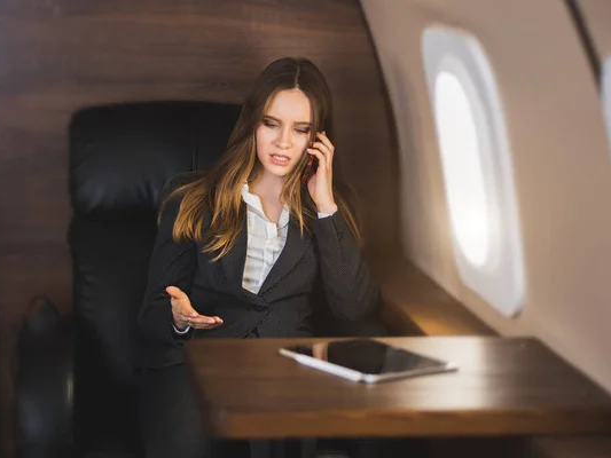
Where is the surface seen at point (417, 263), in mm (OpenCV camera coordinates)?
(317, 99, 3320)

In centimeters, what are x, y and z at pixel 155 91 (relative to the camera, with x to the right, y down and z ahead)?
(-42, -39, 332)

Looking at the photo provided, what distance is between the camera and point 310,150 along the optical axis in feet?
9.05

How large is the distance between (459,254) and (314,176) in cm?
40

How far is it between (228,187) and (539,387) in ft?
3.43

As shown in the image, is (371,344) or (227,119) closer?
(371,344)

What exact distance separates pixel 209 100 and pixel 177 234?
712 mm

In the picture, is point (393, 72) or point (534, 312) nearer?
point (534, 312)

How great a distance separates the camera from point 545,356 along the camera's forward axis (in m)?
2.20

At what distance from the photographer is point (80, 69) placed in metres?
3.29

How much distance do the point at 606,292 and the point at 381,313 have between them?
105 centimetres

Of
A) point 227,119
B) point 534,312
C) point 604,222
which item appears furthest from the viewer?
point 227,119

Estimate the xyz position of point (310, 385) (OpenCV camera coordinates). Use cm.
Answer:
(1, 26, 196)

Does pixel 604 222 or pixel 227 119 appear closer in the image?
pixel 604 222

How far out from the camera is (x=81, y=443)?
261 centimetres

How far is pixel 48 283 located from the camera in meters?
3.40

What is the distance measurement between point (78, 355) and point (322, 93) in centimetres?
86

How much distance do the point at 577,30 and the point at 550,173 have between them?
415 mm

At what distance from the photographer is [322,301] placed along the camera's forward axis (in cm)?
304

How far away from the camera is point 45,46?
326 centimetres

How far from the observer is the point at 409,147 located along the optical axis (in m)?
3.26

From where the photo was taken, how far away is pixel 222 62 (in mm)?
3340

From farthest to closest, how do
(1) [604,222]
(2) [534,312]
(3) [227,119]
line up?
(3) [227,119] > (2) [534,312] > (1) [604,222]
